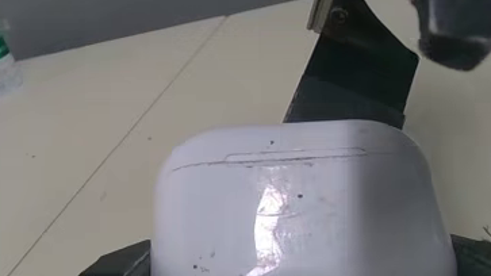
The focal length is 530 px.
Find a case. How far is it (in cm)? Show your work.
Pixel: (307, 245)
Endpoints: (151, 247), (444, 227)
Span in pixels = √((444 − 151)² + (247 − 227)²) = 294 px
True span ≈ 4.9 cm
Depth = focal length × true span / span in pixels = 530 × 4.9 / 294 = 8.8 cm
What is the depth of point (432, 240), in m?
0.09
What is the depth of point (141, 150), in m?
0.38
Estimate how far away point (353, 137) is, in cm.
9.1
